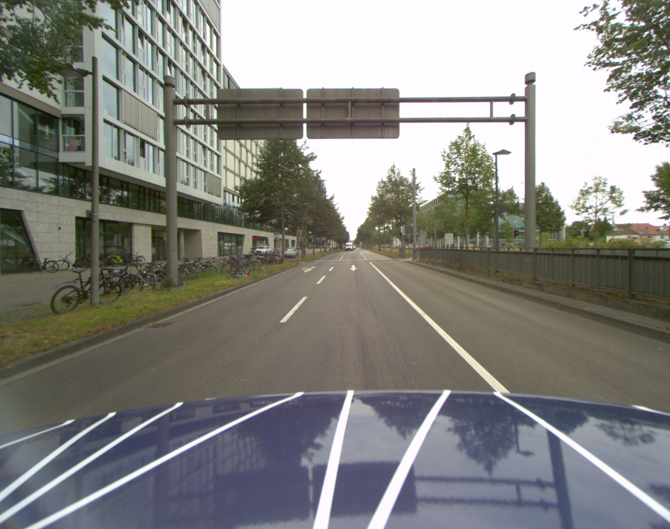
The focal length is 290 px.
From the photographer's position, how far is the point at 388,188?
34.4 m

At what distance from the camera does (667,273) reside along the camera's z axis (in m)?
4.44

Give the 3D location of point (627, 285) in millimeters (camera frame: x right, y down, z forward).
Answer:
(5568, 403, 5126)

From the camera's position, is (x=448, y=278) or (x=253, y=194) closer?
(x=448, y=278)

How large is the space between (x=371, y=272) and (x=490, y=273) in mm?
7174

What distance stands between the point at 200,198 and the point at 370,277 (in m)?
25.0

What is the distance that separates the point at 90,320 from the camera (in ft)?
22.2

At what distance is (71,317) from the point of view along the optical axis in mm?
7370

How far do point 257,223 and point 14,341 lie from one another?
65.0 feet

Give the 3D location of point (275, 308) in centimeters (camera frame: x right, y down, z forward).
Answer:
(-162, 122, 813)

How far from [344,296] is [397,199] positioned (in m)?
28.6

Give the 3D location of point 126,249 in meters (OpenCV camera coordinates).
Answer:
(-19.45, -1.43, 27.85)

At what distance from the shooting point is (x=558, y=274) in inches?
274

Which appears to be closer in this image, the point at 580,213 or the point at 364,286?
the point at 364,286

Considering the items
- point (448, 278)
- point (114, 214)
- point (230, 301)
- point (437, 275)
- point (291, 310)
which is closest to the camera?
point (291, 310)

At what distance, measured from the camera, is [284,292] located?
10988mm

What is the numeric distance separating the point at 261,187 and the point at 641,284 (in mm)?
22384

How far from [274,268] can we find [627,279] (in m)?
18.0

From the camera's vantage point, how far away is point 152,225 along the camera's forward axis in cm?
2882

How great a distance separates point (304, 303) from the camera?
342 inches

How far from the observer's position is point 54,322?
269 inches

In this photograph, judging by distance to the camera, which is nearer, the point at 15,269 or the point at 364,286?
the point at 364,286

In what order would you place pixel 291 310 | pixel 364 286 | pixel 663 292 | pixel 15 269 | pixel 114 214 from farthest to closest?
pixel 114 214, pixel 15 269, pixel 364 286, pixel 291 310, pixel 663 292
